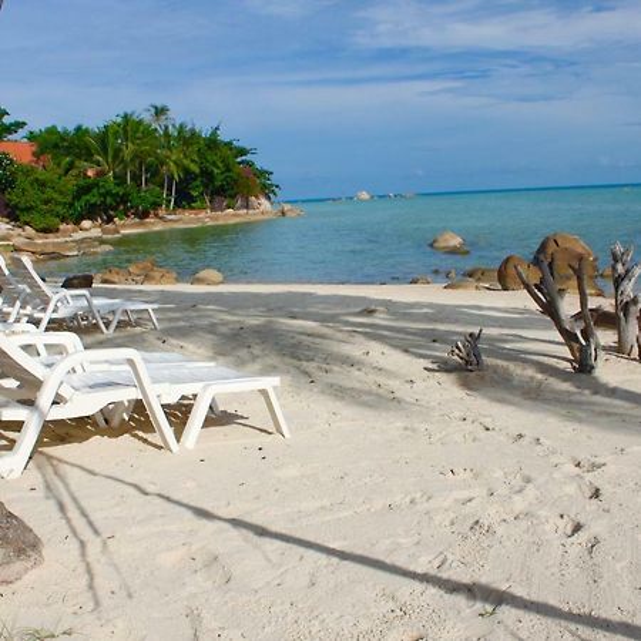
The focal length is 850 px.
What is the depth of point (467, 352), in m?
6.379
